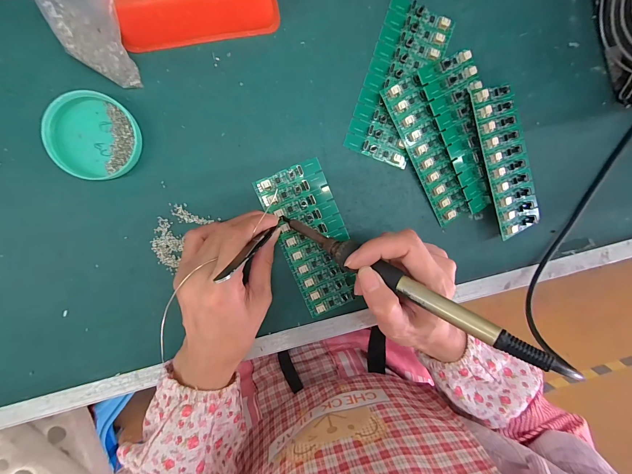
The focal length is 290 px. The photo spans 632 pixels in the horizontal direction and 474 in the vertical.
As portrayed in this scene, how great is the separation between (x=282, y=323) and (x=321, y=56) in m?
0.248

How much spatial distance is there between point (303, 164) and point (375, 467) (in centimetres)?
24.8

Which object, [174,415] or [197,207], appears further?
[197,207]

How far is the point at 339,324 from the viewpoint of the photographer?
28.6 centimetres

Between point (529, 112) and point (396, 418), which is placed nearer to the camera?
point (396, 418)

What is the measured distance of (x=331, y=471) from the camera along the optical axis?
8.63 inches

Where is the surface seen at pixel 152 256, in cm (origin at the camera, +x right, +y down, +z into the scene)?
(-14.5, 1.7, 25.7)

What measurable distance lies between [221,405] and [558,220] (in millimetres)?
370

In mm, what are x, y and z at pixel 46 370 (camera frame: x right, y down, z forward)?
(-238, 118, 256)

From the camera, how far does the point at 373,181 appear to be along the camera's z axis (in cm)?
27.5

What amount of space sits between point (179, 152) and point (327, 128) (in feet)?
0.436

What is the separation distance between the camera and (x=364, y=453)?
0.228 metres

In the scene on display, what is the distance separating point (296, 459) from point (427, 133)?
304 mm

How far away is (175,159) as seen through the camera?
0.253 m

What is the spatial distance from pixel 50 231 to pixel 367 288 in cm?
26.8

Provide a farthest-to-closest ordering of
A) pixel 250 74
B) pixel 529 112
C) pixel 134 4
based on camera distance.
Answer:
pixel 529 112, pixel 250 74, pixel 134 4

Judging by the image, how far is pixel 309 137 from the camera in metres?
0.263

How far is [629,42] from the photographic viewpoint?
0.857 feet

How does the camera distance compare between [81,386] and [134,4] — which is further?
[81,386]

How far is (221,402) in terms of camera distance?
23.4 centimetres

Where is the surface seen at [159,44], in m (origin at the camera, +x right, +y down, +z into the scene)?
(-0.125, -0.154, 0.231)

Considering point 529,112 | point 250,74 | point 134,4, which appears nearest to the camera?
point 134,4

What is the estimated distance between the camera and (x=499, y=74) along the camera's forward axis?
0.274 metres
